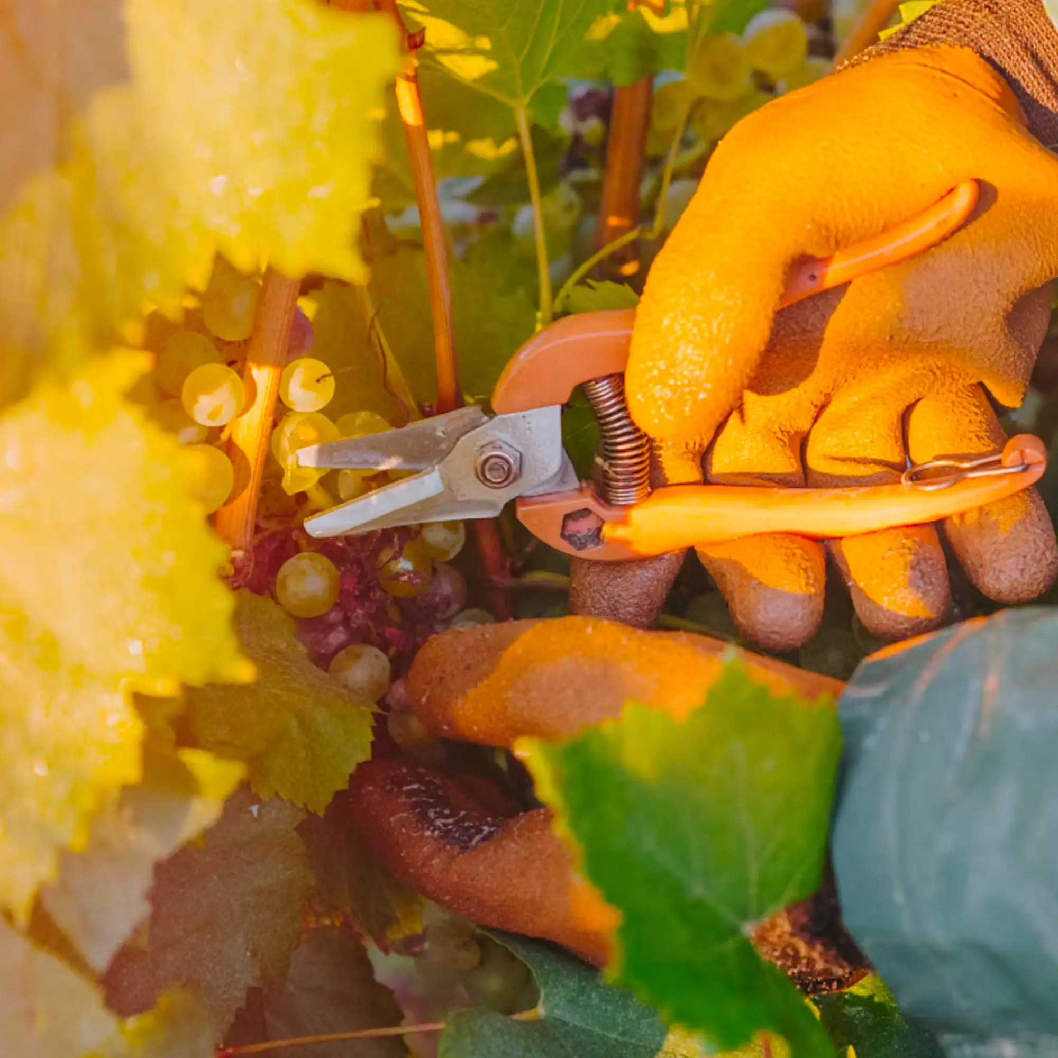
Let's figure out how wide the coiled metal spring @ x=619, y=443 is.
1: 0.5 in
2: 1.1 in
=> 1: 0.5 in
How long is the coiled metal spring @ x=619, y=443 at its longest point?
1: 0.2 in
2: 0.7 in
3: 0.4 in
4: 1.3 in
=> 4: 1.3 in
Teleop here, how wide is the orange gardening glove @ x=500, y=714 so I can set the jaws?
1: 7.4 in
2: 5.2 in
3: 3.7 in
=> 3: 3.7 in
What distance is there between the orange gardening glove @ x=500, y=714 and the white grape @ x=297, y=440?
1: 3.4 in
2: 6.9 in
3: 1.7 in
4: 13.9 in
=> 1: 3.4 in
